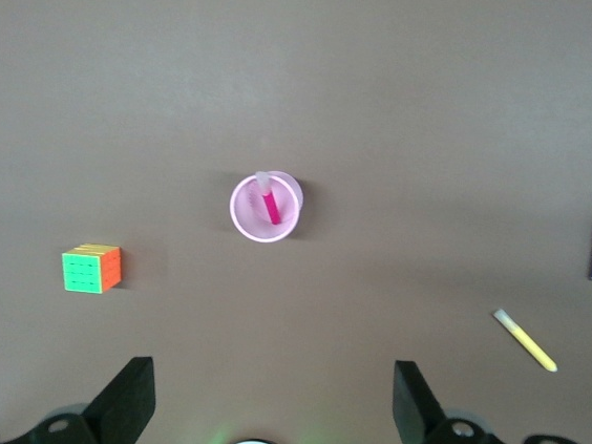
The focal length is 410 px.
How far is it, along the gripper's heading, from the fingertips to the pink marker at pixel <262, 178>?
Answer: 35.5 centimetres or so.
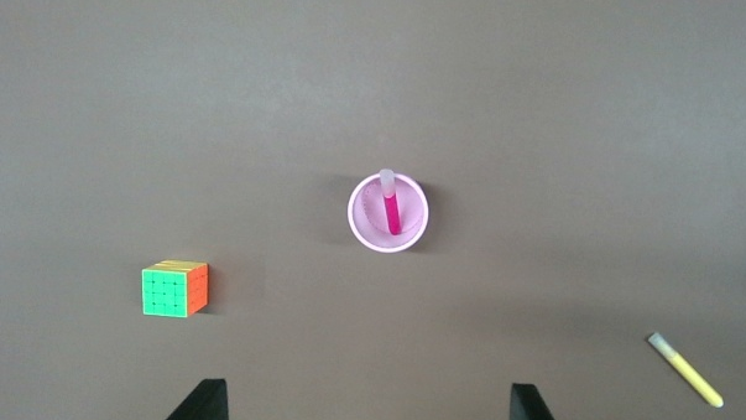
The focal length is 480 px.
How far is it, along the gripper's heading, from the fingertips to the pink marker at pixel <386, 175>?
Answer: 38.4 centimetres or so.
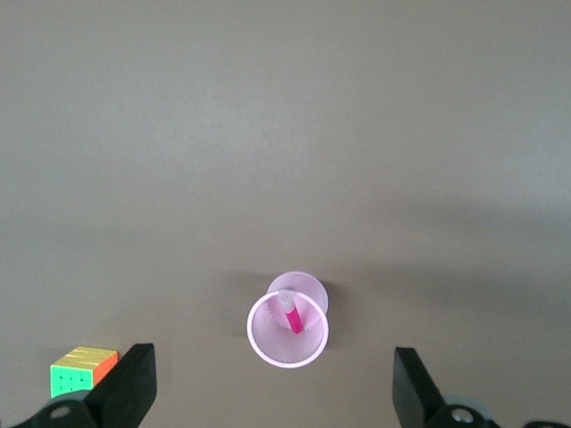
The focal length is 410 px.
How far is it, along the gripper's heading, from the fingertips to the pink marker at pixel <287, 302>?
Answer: 26.7 centimetres or so.
